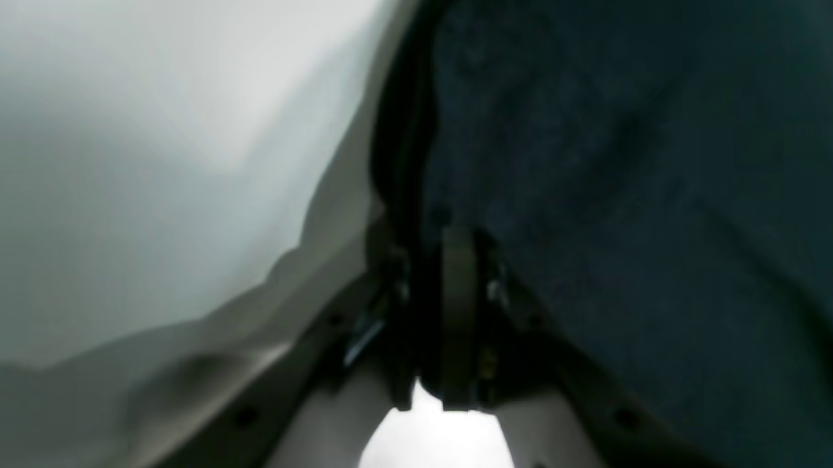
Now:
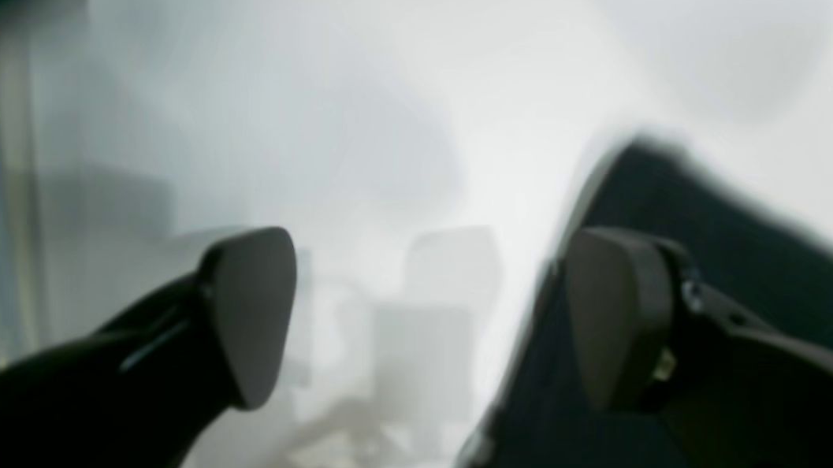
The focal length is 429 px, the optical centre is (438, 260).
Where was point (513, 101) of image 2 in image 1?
out of view
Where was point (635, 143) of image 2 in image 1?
out of view
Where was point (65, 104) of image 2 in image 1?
out of view
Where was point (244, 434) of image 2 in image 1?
out of view
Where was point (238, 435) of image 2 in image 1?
out of view
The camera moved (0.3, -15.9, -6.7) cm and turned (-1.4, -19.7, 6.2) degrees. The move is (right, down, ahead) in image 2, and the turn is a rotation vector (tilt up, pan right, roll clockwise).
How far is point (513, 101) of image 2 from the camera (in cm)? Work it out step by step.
Match in image 1: out of view, so can't triangulate
Depth ≈ 16.5 cm
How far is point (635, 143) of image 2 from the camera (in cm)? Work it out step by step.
Match in image 1: out of view, so can't triangulate
Depth ≈ 17.4 cm
